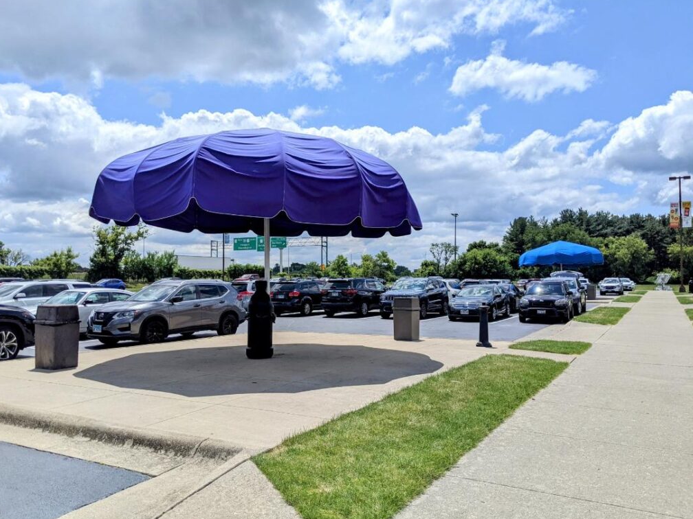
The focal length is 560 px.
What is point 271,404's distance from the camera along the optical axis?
22.8 feet

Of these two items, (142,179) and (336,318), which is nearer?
(142,179)

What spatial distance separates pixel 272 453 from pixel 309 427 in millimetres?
984

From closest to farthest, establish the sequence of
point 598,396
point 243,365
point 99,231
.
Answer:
point 598,396
point 243,365
point 99,231

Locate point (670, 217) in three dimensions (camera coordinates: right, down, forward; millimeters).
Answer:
(25628, -3343, 43935)

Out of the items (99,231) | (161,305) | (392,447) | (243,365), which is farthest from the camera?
(99,231)

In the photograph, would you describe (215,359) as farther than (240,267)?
No

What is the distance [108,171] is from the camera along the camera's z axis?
9537mm

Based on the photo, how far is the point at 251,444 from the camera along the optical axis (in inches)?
204

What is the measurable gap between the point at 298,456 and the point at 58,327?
665cm

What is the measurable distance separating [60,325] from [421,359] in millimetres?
6588

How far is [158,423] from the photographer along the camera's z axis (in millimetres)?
5983

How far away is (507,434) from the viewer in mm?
5830

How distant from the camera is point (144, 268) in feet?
194

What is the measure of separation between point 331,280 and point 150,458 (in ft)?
65.6

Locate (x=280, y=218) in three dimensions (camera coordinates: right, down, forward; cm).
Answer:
(-142, -89, 1205)

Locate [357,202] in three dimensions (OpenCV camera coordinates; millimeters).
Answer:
(176, -949, 9186)

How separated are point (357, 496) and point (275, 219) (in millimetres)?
9278

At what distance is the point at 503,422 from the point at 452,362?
413cm

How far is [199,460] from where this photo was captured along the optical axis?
5.10m

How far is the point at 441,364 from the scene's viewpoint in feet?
33.6

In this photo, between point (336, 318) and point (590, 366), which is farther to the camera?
point (336, 318)

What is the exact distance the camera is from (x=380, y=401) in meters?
7.00
